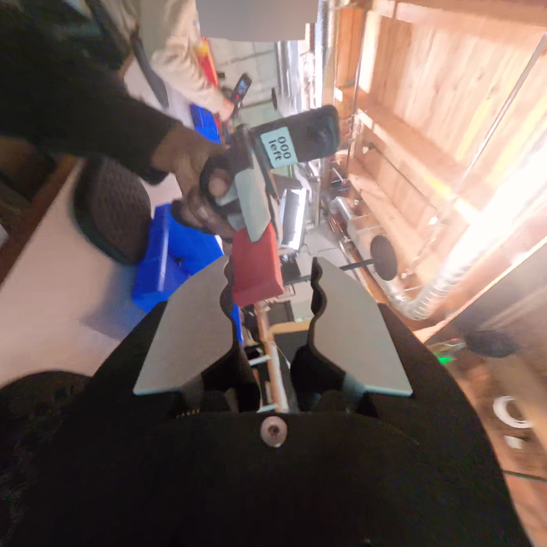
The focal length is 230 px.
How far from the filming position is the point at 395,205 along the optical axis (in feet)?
13.97

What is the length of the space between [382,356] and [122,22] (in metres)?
1.12

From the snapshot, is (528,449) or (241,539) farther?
(528,449)

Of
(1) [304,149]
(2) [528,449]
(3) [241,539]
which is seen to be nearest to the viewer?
(3) [241,539]

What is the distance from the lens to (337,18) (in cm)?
347.3

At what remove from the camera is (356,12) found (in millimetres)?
3702

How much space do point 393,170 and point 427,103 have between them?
1156mm

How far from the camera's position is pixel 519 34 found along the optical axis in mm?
1640

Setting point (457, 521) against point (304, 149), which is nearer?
point (457, 521)

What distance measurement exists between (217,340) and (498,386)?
4.46 meters

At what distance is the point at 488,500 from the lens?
1.72 inches

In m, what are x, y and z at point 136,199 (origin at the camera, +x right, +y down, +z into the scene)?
(-0.233, -0.126, 0.391)

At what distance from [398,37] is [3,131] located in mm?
4794

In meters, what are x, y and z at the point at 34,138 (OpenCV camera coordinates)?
(-0.253, -0.143, 0.242)

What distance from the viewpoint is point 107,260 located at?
1.021ft

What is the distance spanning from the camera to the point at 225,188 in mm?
183

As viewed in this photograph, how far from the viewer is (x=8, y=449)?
0.15 meters

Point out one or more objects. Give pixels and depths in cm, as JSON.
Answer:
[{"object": "blue bin", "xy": [174, 260], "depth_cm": 52.7}, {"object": "red block", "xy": [257, 266], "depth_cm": 14.1}]
